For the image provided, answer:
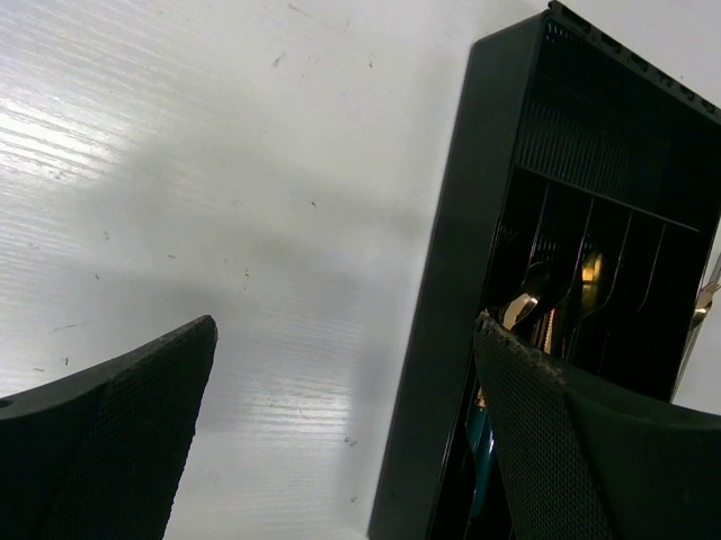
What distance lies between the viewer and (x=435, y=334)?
0.816 feet

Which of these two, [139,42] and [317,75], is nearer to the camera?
[139,42]

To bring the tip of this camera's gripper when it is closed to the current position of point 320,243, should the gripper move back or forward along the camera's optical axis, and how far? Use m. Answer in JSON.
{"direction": "forward", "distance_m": 0.084}

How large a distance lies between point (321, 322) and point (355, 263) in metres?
0.04

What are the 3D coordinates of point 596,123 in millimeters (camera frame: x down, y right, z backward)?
(-107, 166, -309)

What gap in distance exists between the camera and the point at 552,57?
0.25 m

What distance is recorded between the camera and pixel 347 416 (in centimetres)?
25.9

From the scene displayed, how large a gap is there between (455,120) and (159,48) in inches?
6.28

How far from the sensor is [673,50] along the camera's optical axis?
0.34 m

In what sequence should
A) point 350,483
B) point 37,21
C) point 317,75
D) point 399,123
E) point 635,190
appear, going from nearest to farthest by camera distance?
point 37,21
point 317,75
point 399,123
point 350,483
point 635,190

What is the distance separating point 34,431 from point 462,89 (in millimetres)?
257

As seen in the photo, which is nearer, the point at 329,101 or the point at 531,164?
the point at 329,101

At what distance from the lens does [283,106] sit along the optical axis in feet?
0.70

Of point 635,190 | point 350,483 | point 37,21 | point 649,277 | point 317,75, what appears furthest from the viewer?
point 635,190

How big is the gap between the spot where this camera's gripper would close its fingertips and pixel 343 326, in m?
0.10

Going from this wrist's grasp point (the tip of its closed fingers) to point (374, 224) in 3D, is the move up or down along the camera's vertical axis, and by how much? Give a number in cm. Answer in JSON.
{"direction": "up", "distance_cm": 4.4}

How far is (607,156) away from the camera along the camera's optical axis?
320 mm

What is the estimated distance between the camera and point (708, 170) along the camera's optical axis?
325 millimetres

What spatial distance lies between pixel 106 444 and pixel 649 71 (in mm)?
317

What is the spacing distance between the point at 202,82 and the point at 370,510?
10.26 inches

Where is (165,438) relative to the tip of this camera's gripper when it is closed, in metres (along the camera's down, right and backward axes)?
(0.024, -0.043, 0.040)

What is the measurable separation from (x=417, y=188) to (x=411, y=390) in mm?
119

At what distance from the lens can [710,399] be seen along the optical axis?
469mm

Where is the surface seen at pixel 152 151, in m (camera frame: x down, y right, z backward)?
(-0.053, -0.090, -0.190)

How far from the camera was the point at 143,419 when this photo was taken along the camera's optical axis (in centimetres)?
9.8

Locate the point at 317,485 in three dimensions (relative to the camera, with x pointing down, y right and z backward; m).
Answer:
(0.124, -0.025, -0.257)

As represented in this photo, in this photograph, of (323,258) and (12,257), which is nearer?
(12,257)
